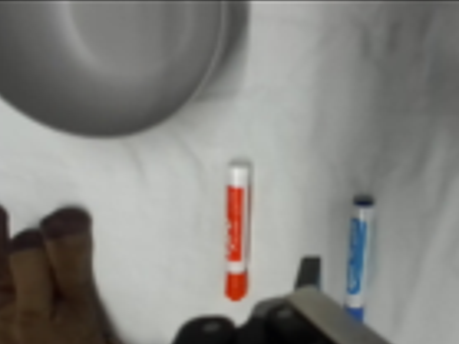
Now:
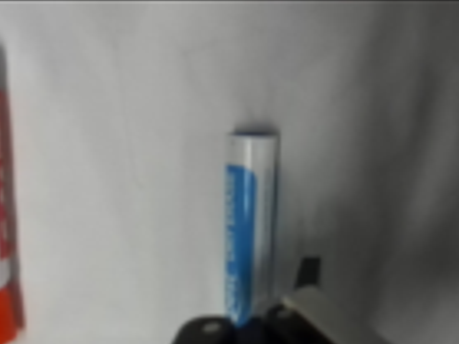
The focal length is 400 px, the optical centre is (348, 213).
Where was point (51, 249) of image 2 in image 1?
[268, 254]
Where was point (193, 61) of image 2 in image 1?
[338, 175]
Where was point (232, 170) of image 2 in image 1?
[354, 220]
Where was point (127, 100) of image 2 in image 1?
[308, 191]
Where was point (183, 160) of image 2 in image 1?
[330, 216]
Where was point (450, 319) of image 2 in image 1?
[451, 287]
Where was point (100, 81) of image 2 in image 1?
[297, 183]
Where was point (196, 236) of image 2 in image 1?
[333, 249]
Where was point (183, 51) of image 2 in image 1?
[334, 171]
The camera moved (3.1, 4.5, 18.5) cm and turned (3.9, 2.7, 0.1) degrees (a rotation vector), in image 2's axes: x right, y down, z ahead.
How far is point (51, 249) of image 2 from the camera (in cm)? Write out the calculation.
Same point in image 1: (268, 254)
Lens distortion: small
With the camera's turn undone = (268, 254) rotated by (-3.9, -2.7, -0.1) degrees = (247, 283)
Parallax in x = 247 - 51 = 196 px
Pixels from centre = 247 - 348 = -101 px
Depth = (focal length × move right - pixels from centre × move ahead) / parallax = (400 × 3.1 - (-101) × 18.5) / 196 = (1240 - (-1868.5)) / 196 = 3108.5 / 196 = 15.9 cm
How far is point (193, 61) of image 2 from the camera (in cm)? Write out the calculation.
Same point in image 1: (338, 175)
Lens distortion: small
With the camera's turn undone = (338, 175) rotated by (-3.9, -2.7, -0.1) degrees = (319, 202)
Parallax in y = 202 - 61 = 141 px
Pixels from centre = 202 - 213 = -11 px
Depth = (focal length × move down - pixels from centre × move ahead) / parallax = (400 × 4.5 - (-11) × 18.5) / 141 = (1800 - (-203.5)) / 141 = 2003.5 / 141 = 14.2 cm
